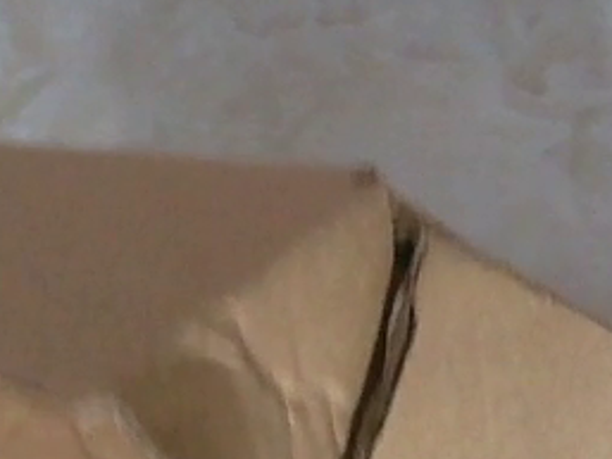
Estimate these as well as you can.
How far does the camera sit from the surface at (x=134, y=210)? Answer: 11.9 centimeters.
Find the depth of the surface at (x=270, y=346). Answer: 9.9 centimeters.
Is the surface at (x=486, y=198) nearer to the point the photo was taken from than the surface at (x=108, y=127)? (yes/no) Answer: Yes.
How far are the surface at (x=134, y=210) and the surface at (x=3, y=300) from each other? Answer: 2.2 centimeters.
